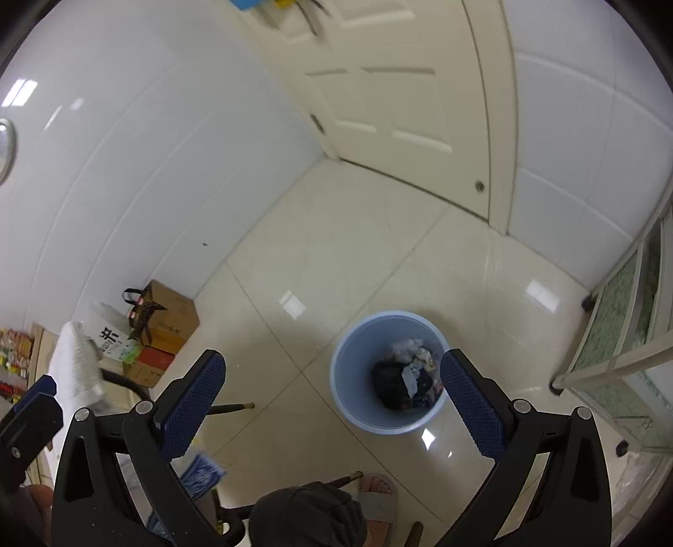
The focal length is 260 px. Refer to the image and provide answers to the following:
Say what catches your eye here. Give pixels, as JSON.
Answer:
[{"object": "glass-fronted cabinet", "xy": [623, 337]}]

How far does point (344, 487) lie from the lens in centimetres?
55.5

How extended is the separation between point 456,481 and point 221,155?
55.12 inches

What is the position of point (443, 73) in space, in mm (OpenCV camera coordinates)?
(247, -440, 392)

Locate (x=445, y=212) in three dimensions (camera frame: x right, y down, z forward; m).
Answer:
(0.402, -0.220, 0.822)

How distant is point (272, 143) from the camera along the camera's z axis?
1063 mm

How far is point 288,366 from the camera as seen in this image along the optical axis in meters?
0.826

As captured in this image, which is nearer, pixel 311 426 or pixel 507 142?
pixel 507 142

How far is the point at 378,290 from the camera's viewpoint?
81.5 centimetres

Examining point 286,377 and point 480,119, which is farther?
point 286,377

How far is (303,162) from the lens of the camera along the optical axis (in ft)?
4.005

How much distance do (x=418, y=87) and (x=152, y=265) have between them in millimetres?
1227

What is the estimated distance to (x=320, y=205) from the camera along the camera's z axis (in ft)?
3.615

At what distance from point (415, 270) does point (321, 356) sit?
401 mm

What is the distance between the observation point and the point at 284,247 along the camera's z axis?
3.558 ft

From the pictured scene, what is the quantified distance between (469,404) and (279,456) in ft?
2.732

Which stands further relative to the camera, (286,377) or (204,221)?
(204,221)

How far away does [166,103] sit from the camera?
67.7 centimetres
